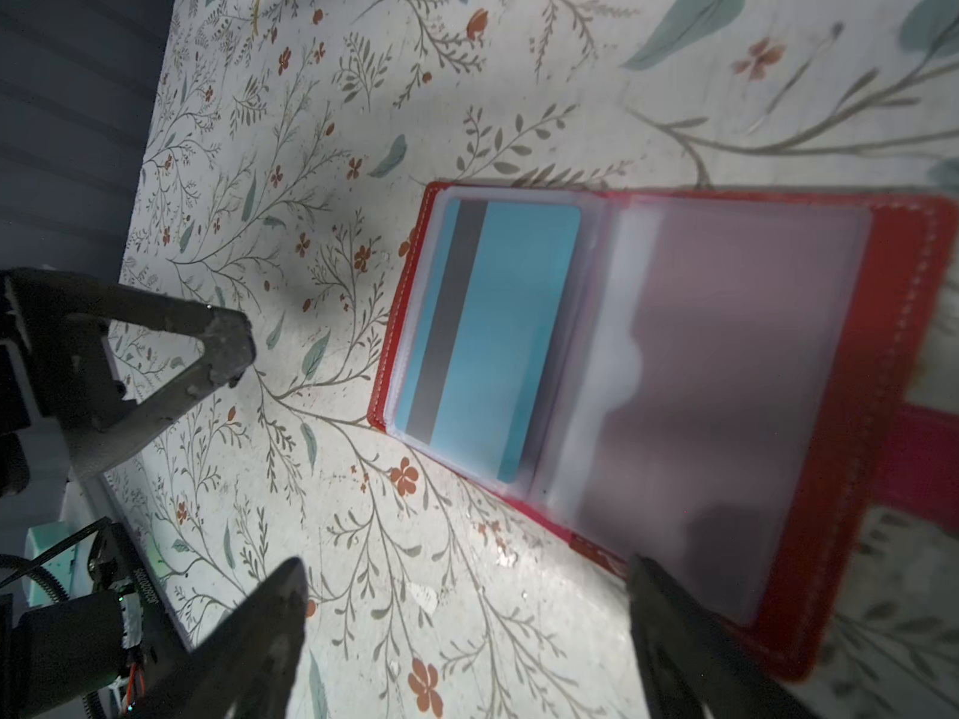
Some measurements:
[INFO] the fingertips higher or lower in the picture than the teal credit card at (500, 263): Lower
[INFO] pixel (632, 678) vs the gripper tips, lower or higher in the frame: Lower
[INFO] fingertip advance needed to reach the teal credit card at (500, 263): 3.0 inches
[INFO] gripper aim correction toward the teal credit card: Right by 0.5 inches; up by 2.0 inches
